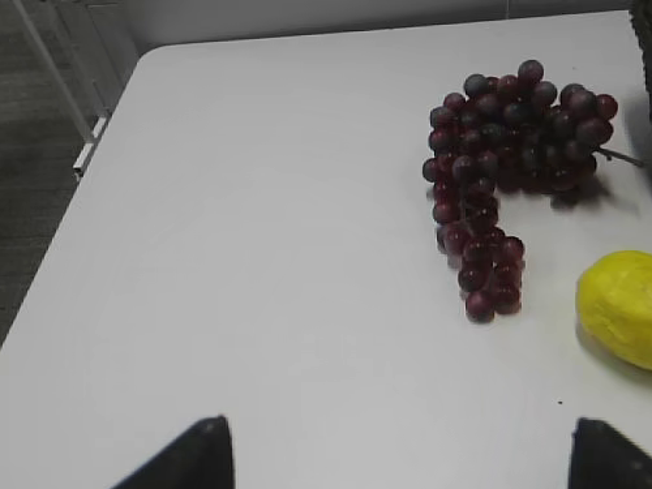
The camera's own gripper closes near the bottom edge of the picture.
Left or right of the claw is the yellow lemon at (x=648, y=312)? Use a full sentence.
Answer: To center on the yellow lemon at (x=648, y=312), the arm must translate right.
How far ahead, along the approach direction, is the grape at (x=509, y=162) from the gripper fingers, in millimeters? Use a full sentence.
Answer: Depth-wise, along the approach, the grape at (x=509, y=162) lies in front of the fingers by 376 mm.
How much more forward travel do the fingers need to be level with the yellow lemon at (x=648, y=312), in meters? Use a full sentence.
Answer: The approach-axis offset between the TCP and the yellow lemon at (x=648, y=312) is 0.226 m.
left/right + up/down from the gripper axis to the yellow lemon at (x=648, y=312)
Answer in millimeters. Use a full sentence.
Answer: It's 139 mm to the right and 60 mm down in the gripper's frame.
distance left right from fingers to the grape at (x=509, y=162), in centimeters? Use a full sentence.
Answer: The lateral shift required before the jaws line up with the grape at (x=509, y=162) is 8.4 cm to the right.
